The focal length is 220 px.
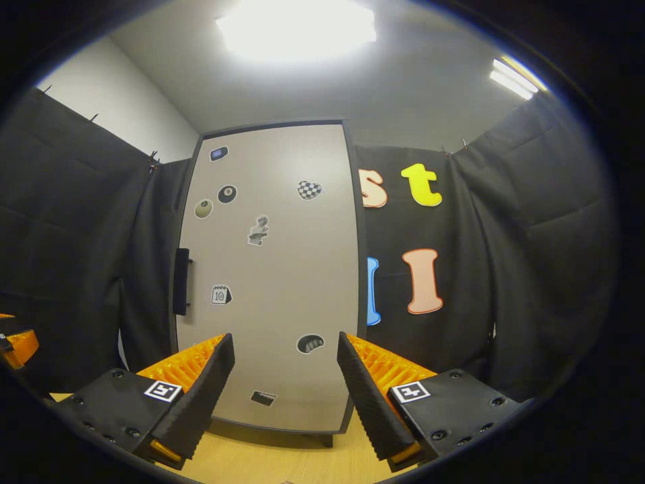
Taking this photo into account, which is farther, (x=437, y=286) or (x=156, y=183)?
(x=156, y=183)

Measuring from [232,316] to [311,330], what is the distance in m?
0.146

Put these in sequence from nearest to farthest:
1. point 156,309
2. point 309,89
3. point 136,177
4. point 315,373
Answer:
1. point 315,373
2. point 156,309
3. point 136,177
4. point 309,89

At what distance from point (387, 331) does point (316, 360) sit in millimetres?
621

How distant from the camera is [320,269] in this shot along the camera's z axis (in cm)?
35.6

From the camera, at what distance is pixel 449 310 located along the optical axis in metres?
0.734

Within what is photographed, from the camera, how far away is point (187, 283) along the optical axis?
0.360 m

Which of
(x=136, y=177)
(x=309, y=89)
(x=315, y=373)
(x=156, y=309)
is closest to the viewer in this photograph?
(x=315, y=373)

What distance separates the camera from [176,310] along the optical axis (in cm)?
32.2

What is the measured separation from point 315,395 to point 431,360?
697mm

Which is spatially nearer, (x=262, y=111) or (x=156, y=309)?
(x=156, y=309)

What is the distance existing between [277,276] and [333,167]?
10.17 inches

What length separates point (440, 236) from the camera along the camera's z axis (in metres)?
0.862

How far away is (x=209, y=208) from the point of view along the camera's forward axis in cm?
40.1

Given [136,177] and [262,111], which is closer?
[136,177]

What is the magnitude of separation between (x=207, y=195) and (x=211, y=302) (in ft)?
0.854

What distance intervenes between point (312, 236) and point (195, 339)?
1.074 feet

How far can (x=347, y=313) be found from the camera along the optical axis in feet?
1.100

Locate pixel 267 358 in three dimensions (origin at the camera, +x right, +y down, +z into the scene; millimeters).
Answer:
(-91, 237, 321)

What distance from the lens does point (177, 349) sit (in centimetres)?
32.0

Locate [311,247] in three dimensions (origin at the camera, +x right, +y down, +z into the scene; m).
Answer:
(-0.019, 0.010, 0.367)

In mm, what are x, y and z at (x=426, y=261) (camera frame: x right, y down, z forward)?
(460, 90, 856)

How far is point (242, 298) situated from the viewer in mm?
351
